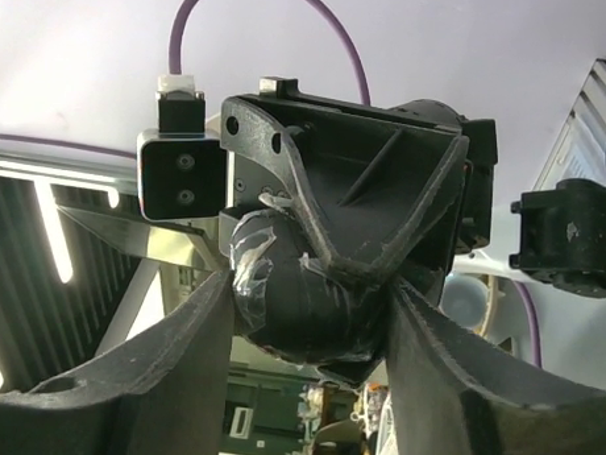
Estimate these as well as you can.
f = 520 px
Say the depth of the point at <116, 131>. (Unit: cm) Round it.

79 centimeters

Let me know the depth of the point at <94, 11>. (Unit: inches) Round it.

26 inches

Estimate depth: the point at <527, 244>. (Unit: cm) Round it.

42 centimeters

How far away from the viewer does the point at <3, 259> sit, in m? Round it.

3.05 meters

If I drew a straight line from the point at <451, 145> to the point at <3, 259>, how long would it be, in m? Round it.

3.40 meters

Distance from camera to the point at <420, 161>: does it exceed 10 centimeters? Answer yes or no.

yes

